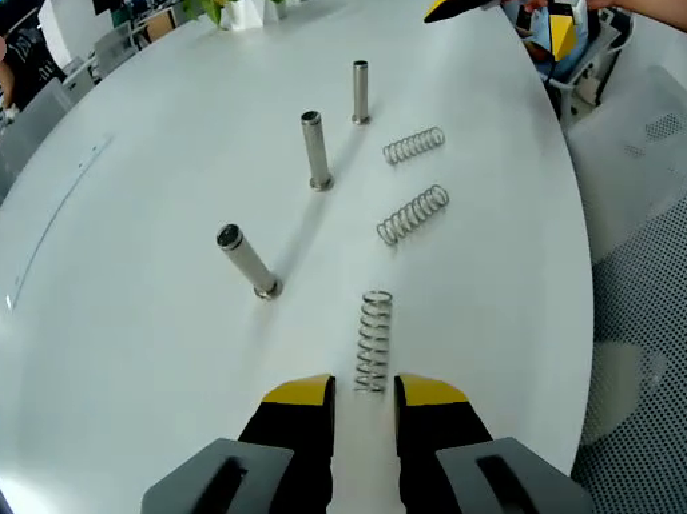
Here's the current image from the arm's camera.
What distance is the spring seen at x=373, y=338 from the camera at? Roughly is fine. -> 15 centimeters
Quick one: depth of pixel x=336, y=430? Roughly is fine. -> 12 centimeters
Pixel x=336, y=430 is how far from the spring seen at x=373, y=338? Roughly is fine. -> 5 centimeters
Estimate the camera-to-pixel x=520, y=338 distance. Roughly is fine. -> 14 centimeters
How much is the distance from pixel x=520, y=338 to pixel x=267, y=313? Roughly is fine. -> 15 centimeters
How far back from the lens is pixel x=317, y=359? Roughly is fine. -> 14 centimeters
